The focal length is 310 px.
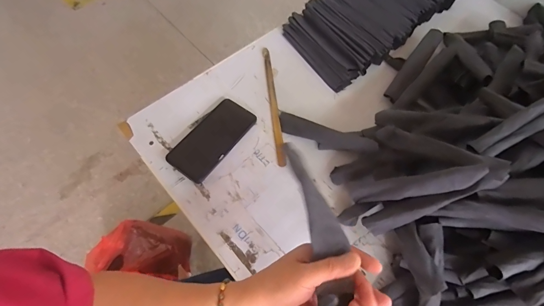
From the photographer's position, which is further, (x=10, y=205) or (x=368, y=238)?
(x=10, y=205)

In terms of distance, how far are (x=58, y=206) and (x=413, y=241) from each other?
4.695 ft

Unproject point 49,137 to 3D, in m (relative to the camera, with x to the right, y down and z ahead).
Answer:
(-0.969, -0.066, 1.365)

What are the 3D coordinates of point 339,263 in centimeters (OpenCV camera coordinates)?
(7.0, 11.5, 32.6)

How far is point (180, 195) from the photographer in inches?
20.60

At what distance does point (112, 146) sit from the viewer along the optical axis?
1.422 m

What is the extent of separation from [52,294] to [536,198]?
0.540 metres

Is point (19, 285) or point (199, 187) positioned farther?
point (199, 187)

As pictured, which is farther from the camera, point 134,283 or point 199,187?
point 199,187

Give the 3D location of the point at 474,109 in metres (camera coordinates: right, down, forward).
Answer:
(0.308, -0.066, 0.477)

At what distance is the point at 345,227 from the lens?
0.505m

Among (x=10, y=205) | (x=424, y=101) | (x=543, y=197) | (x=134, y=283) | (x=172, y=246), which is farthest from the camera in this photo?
(x=10, y=205)

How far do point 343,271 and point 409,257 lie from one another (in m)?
0.148

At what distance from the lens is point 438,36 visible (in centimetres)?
65.2

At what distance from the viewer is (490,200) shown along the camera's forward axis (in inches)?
15.69

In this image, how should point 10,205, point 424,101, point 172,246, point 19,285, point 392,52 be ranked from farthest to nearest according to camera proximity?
point 10,205, point 172,246, point 392,52, point 424,101, point 19,285

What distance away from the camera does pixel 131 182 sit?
4.274ft

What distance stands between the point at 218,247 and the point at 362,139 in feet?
0.980

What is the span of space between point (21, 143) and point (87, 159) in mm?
272

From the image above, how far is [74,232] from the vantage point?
1283 mm

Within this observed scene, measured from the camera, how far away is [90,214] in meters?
1.278

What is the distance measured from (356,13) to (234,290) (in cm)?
57.7

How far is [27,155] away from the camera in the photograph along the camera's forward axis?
1331 mm
